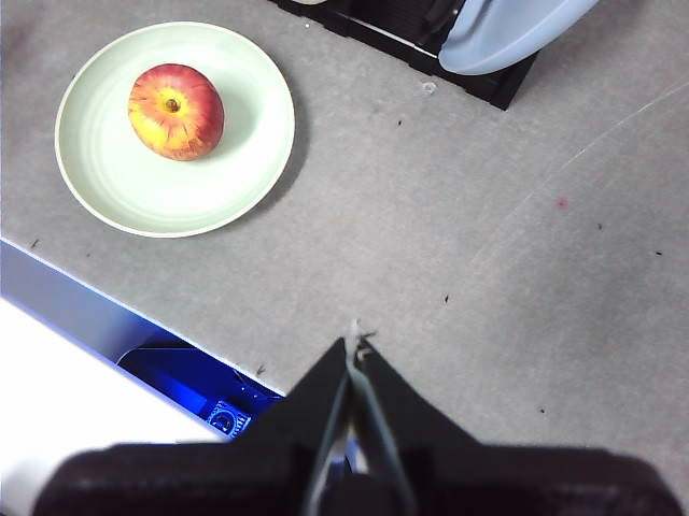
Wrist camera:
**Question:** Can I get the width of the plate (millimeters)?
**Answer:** 196 millimetres

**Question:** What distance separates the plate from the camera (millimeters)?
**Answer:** 424 millimetres

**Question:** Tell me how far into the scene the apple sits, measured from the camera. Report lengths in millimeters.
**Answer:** 371 millimetres

